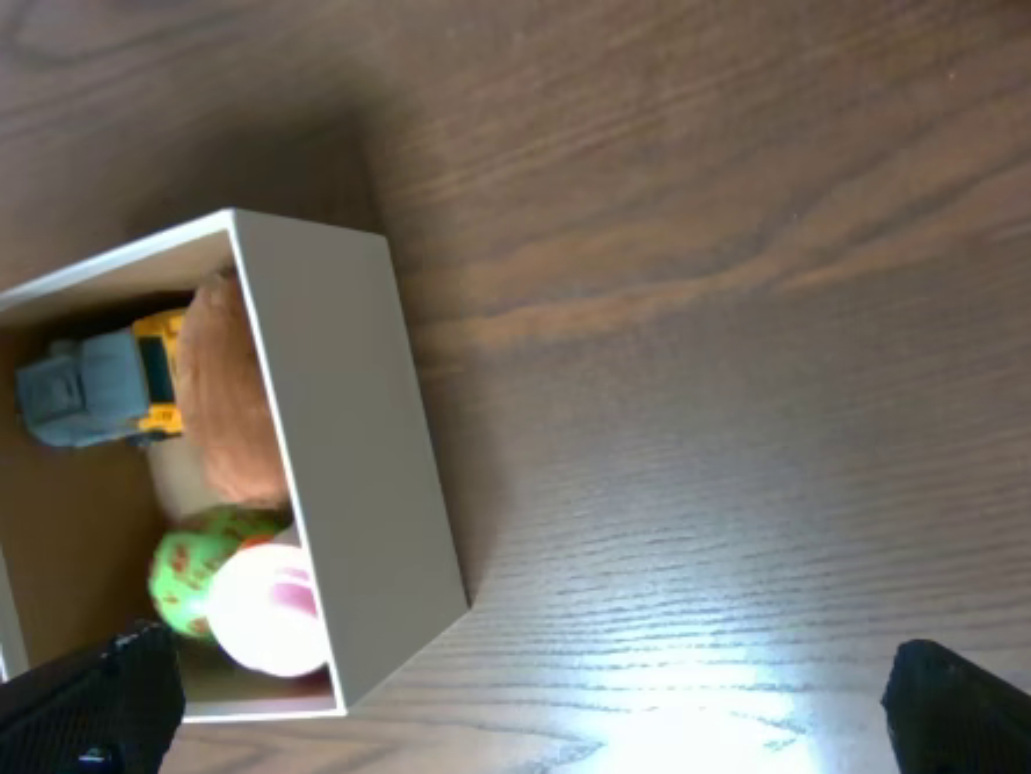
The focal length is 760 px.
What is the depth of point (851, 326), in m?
0.291
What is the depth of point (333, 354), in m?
0.305
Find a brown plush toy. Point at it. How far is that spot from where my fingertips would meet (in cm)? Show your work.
Where the fingertips would meet: at (525, 691), depth: about 9.5 cm
Brown plush toy: at (221, 387), depth: about 29.5 cm
Forward = object depth - fingertip depth = 29.5 - 9.5 = 20.0 cm
Right of the fingertips: about -12.0 cm
Down from the fingertips: about -4.6 cm
Straight-line distance = sqrt(forward^2 + right^2 + down^2) = sqrt(20.0^2 + (-12.0)^2 + (-4.6)^2) = 23.8 cm
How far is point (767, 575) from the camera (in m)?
0.313
